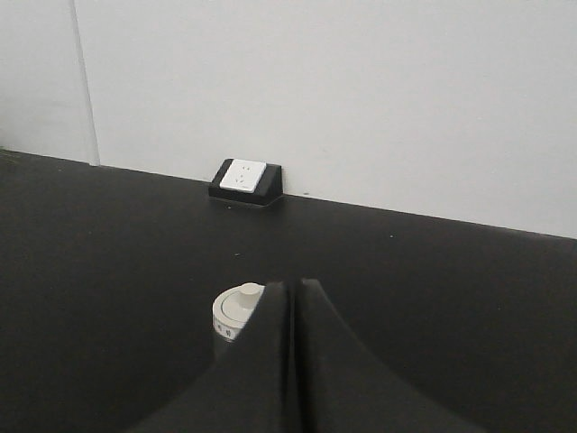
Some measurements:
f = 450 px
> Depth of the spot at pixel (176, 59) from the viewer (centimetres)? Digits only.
104.7
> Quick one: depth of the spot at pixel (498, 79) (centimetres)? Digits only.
78.3
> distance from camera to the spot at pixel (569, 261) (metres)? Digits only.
0.739
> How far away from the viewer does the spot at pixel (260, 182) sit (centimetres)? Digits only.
98.8
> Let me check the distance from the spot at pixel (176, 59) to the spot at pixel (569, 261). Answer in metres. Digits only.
0.897
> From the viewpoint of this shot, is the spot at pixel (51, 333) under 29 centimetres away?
No.
